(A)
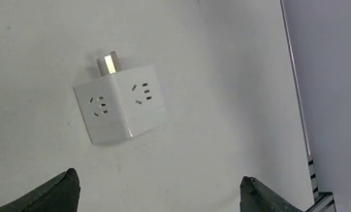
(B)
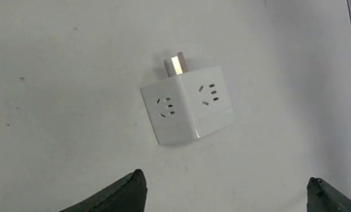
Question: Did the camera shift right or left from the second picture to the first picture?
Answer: Right.

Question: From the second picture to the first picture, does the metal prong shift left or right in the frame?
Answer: Left.

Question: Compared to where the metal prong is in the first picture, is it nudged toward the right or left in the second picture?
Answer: Right.

